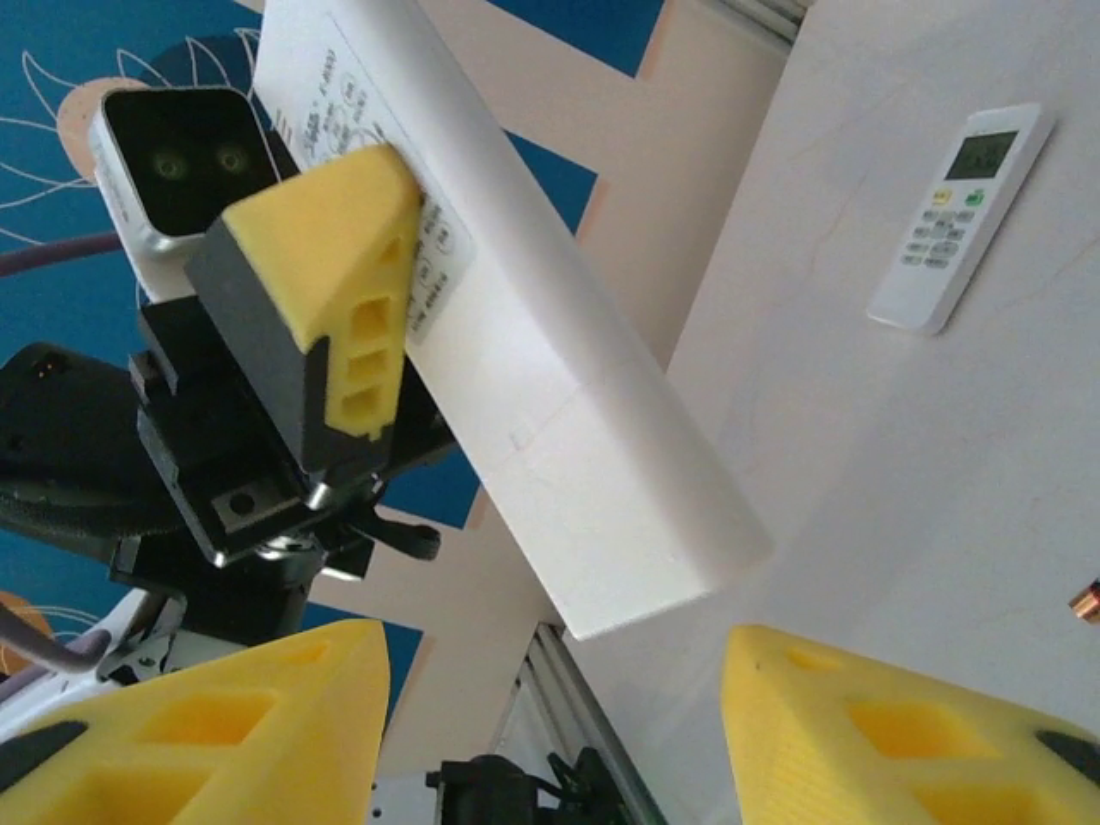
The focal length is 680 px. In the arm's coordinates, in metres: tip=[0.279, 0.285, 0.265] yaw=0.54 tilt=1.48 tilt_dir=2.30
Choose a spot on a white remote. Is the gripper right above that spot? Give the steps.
White remote: pixel (971, 193)
Spot straight below the gripper: right of the picture
Offset right in the picture ≈ 0.055 m (measured in the arm's xy plane; from this camera angle, the point appears left of the landing spot)
Offset up in the picture ≈ 0.317 m
Picture right, in the arm's axes = (cos(yaw), sin(yaw)) = (cos(0.54), sin(0.54)) = (0.858, 0.514)
Picture up, in the arm's axes = (-sin(yaw), cos(yaw)) = (-0.514, 0.858)
Move = offset right × picture right + offset up × picture up = 0.055 × (0.858, 0.514) + 0.317 × (-0.514, 0.858) = (-0.116, 0.300) m
Goal = tip + move = (0.279, 0.285) + (-0.116, 0.300) = (0.163, 0.585) m
Distance to move = √((-0.116)² + 0.300²) = 0.322 m
Lined up (within 0.02 m)? 0.322 ≥ 0.02, so no
